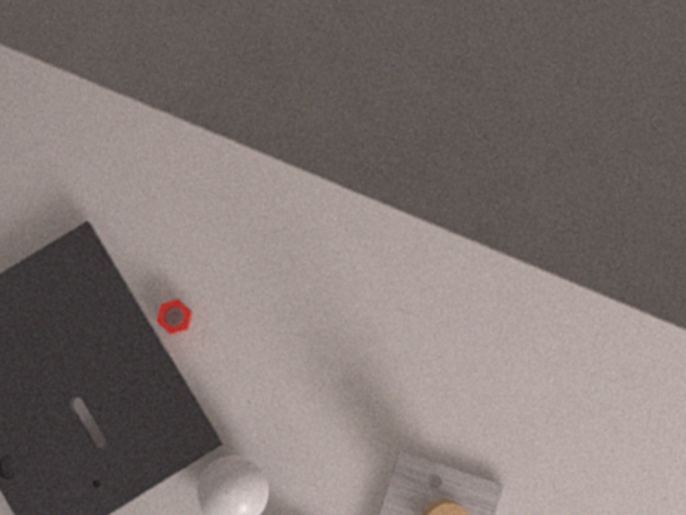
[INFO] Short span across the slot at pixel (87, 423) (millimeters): 11
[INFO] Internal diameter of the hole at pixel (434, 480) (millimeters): 11
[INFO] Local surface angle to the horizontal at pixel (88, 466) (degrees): 0
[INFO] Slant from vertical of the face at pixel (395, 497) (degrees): 89
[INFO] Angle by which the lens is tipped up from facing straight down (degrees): 7
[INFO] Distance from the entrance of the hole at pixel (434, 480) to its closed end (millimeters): 9
